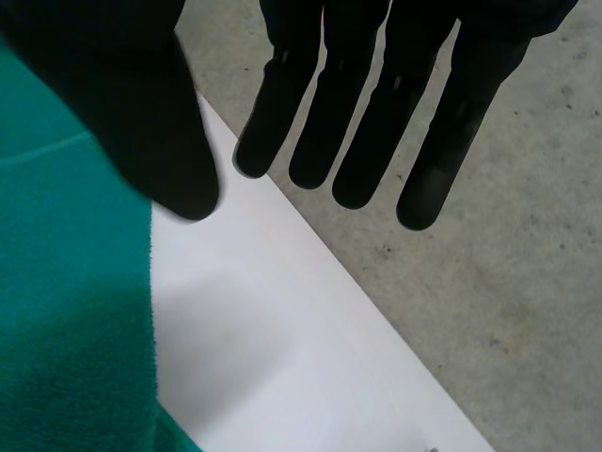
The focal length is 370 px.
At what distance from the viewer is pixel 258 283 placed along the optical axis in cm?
44.3

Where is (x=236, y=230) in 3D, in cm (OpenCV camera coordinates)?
(-8.1, 1.0, 49.4)

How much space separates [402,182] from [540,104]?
0.693 ft

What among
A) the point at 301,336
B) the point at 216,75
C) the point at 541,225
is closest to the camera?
the point at 301,336

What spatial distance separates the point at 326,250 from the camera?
0.620 meters

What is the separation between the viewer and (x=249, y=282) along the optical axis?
436 mm

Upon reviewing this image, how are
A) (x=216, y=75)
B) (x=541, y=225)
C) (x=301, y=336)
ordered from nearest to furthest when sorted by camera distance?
(x=301, y=336)
(x=541, y=225)
(x=216, y=75)

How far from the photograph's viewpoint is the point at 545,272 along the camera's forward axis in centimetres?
51.0

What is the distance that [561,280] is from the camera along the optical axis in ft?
1.649

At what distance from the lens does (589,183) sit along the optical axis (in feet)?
1.591

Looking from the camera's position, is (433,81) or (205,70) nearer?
(433,81)

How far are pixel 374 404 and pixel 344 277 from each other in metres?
0.224

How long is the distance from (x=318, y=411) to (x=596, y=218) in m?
0.441

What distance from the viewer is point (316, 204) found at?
25.43 inches

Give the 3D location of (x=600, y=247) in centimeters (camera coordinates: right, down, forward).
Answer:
(39.8, 3.2, 48.3)

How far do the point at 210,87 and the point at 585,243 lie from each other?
67.2cm

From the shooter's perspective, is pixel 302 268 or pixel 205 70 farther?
pixel 205 70

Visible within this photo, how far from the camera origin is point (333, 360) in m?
0.413

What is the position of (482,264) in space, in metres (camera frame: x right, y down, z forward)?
(0.271, 0.061, 0.543)

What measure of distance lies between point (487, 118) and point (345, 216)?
0.256 m

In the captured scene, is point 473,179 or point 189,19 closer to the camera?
point 473,179

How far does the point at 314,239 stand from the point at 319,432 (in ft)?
1.102

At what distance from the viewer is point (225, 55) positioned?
709mm
